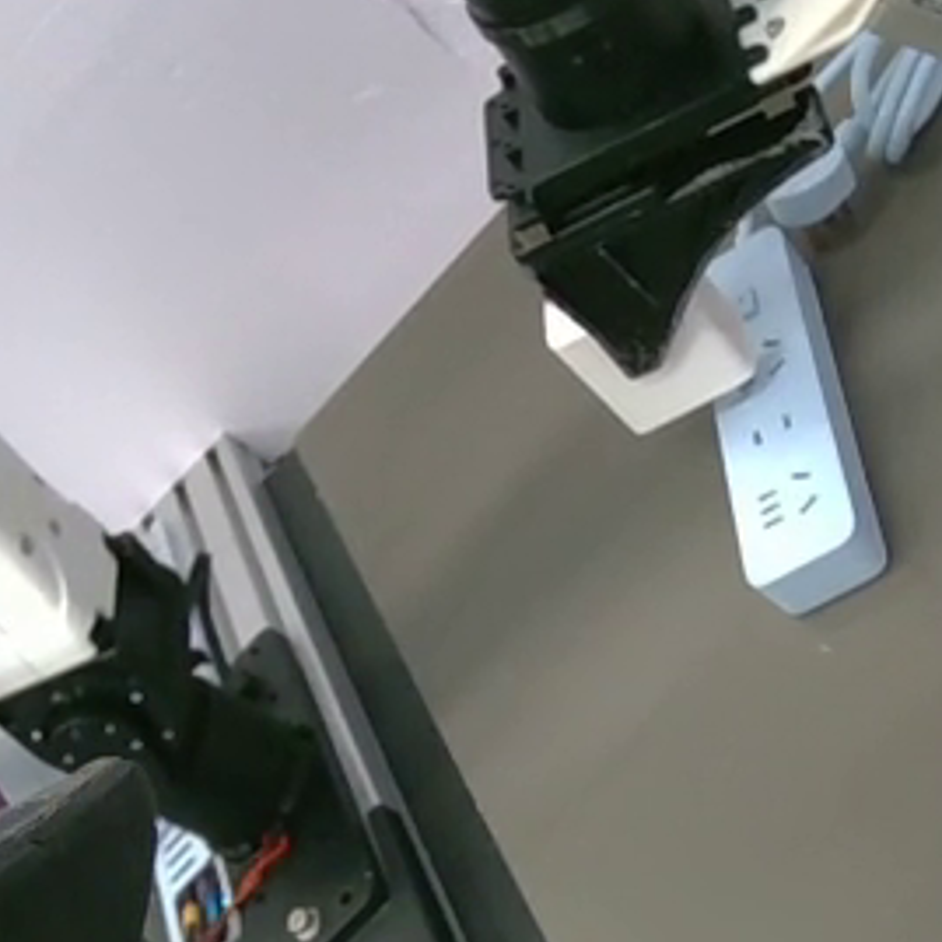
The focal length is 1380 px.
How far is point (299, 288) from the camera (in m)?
0.828
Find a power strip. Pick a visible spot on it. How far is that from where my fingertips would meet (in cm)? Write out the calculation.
Where the fingertips would meet: pixel (564, 790), depth ≈ 14.9 cm
Power strip: pixel (803, 513), depth ≈ 46.7 cm
Forward = object depth − fingertip depth = 46.7 − 14.9 = 31.8 cm
Right of the fingertips ≈ 7.3 cm
Down from the fingertips ≈ -5.1 cm
Straight-line distance = √(forward² + right² + down²) = √(31.8² + 7.3² + (-5.1)²) = 33.0 cm
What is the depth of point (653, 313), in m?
0.457
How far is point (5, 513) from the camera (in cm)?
47.1
